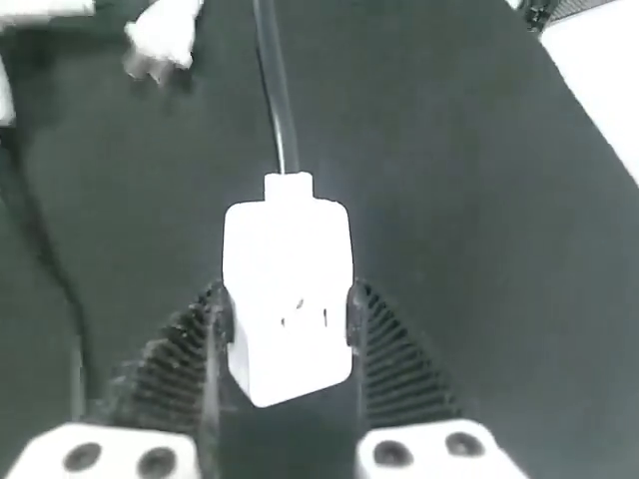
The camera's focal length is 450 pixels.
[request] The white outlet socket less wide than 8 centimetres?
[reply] yes
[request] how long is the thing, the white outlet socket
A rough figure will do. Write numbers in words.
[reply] six centimetres
